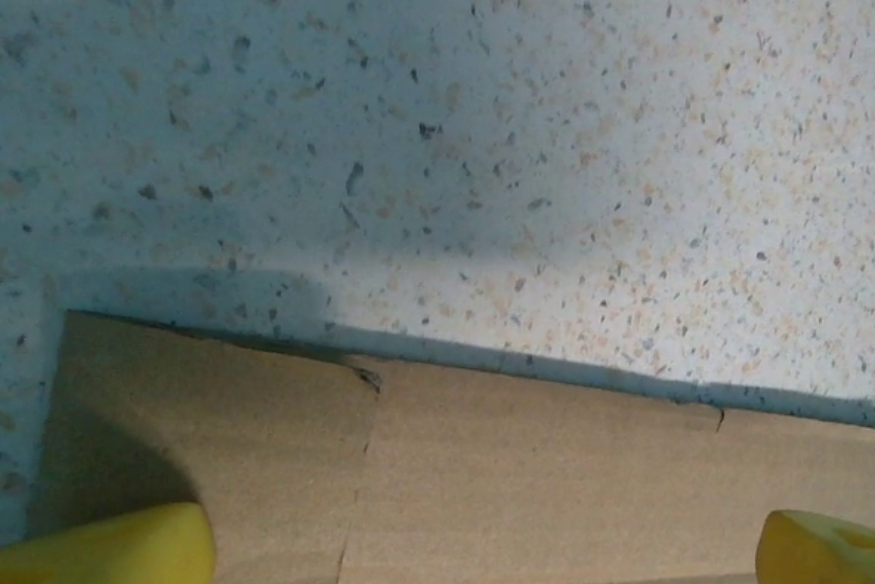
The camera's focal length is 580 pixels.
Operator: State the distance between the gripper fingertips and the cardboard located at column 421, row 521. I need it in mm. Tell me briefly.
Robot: The cardboard located at column 421, row 521 is located 32 millimetres from the end effector's fingertips.
